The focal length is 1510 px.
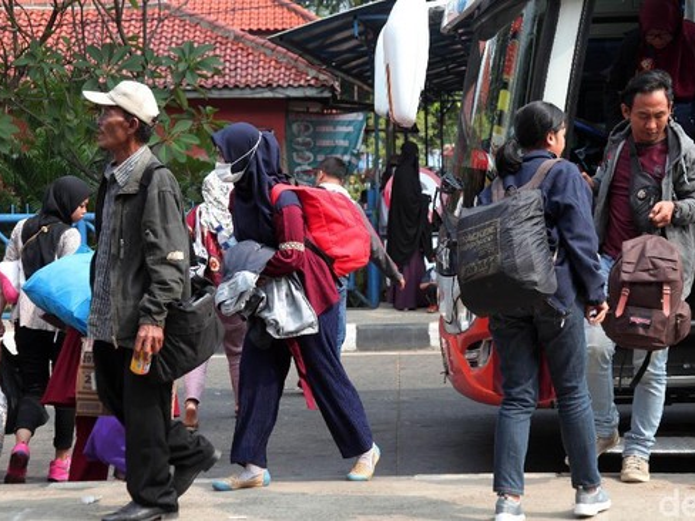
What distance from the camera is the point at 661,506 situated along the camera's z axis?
603cm

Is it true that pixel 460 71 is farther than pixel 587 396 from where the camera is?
Yes

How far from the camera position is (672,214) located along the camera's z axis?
6.49 m

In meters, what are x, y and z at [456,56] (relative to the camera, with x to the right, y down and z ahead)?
(1.13, -2.12, 15.65)

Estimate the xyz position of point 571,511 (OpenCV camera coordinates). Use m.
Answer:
(0.88, 0.99, 5.94)

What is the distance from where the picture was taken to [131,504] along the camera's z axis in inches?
230

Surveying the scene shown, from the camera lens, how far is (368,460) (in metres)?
6.90

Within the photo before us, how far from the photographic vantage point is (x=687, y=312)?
6.16 meters

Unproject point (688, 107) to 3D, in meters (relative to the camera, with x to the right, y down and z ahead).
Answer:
(1.80, -0.81, 7.94)

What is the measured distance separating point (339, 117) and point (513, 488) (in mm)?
20449

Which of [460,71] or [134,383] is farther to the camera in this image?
[460,71]

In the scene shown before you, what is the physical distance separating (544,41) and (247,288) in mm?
1898

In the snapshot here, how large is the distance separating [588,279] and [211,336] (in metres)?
1.46

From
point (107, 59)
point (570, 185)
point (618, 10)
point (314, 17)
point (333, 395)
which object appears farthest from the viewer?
point (314, 17)

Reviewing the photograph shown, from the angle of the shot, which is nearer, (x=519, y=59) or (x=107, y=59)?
(x=519, y=59)

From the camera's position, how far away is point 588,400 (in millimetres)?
5737

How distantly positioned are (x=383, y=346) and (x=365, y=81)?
757 centimetres

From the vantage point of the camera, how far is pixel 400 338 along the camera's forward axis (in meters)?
13.8

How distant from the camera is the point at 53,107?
49.4 feet

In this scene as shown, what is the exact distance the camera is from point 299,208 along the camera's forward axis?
6665 mm

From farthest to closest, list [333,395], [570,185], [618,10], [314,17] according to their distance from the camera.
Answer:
[314,17] → [618,10] → [333,395] → [570,185]

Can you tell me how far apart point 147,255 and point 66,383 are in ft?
6.13

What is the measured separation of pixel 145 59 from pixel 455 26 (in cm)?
650
